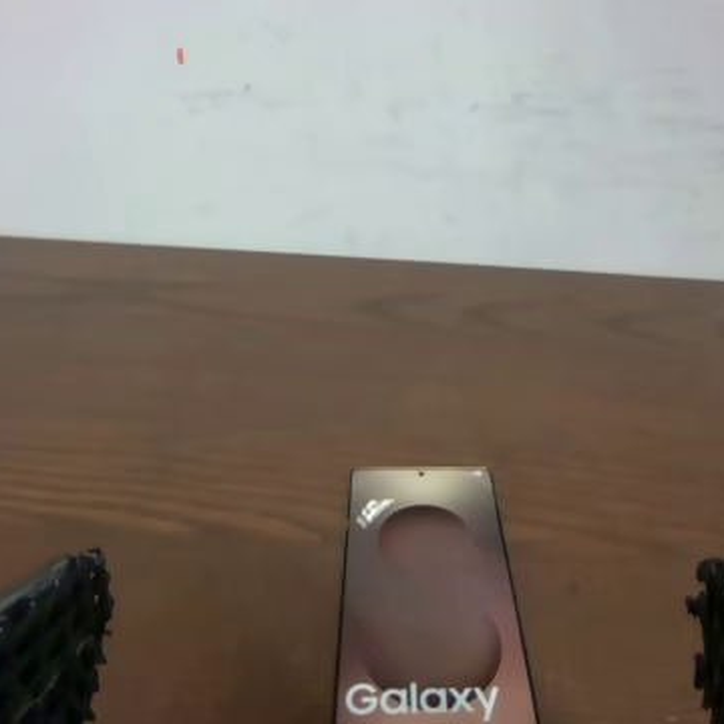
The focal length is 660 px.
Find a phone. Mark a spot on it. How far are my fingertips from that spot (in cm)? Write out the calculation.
Where the fingertips would meet: pixel (413, 594), depth ~ 9.5 cm
Phone: pixel (429, 622), depth ~ 27.5 cm
Ahead = object depth - fingertip depth = 27.5 - 9.5 = 18.0 cm
Right of the fingertips ~ 0.5 cm
Down from the fingertips ~ 7.6 cm
Distance = sqrt(ahead**2 + right**2 + down**2) = sqrt(18.0**2 + 0.5**2 + 7.6**2) = 19.5 cm
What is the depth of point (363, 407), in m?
0.417
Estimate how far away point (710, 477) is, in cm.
37.9
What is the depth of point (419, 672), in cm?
25.6
